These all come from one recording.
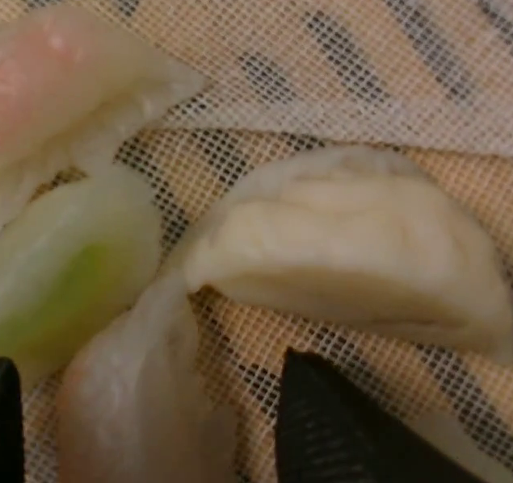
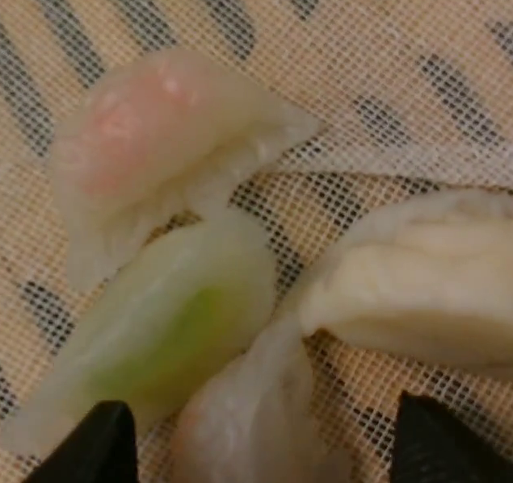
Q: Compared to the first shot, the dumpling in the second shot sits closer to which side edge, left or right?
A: right
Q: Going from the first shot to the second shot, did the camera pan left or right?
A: left
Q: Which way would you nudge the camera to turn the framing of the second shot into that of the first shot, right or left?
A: right
